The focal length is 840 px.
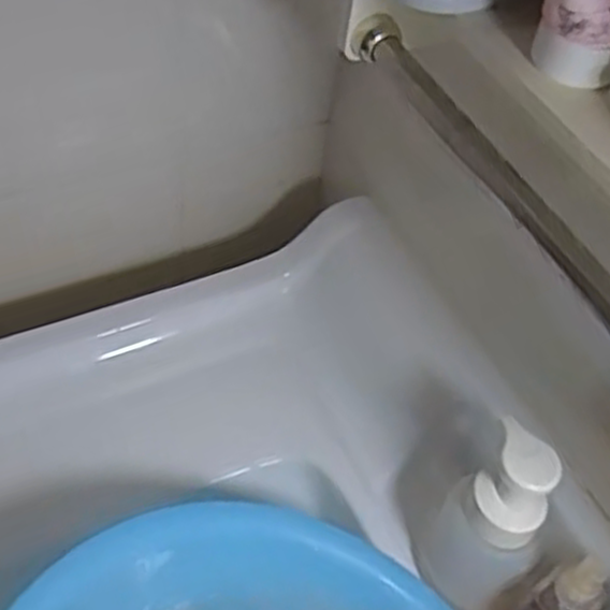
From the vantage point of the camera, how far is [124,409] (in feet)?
2.28

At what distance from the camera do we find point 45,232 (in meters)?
0.75

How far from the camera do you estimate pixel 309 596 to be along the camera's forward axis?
23.64 inches

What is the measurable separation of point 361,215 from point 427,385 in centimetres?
15.6

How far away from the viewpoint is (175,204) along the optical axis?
2.618 ft

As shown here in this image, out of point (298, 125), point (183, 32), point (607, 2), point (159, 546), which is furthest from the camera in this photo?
point (298, 125)

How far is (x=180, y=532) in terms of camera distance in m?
0.57

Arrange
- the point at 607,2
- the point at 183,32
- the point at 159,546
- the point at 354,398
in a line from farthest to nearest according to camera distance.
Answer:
1. the point at 354,398
2. the point at 183,32
3. the point at 159,546
4. the point at 607,2

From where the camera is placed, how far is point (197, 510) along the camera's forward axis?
577 mm

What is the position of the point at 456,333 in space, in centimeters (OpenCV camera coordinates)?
(11.9, 1.9, 68.8)

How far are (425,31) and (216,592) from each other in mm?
391

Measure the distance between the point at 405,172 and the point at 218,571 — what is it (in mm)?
433

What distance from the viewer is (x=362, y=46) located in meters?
0.51

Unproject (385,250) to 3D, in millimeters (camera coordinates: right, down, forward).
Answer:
(68, -48, 727)

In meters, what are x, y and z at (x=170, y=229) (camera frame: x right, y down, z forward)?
(-0.133, -0.076, 0.824)

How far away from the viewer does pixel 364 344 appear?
71.5cm

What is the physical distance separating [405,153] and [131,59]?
0.31 meters

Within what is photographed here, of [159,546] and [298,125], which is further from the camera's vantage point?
[298,125]

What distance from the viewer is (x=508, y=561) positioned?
0.57 m

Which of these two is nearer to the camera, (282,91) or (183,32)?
(183,32)

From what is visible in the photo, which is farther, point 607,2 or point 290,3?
point 290,3

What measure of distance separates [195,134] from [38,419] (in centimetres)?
27.2

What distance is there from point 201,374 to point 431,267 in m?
0.21
